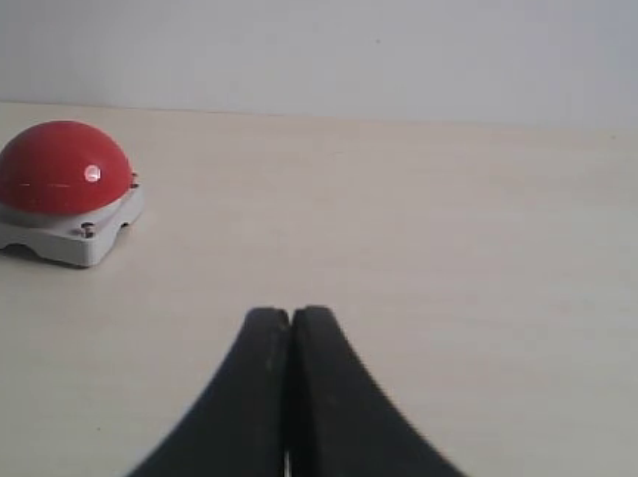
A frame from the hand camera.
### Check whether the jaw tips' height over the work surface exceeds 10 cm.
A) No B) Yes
B

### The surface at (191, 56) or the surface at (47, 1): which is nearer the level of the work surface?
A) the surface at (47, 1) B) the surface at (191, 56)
B

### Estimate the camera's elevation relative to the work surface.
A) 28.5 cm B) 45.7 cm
A

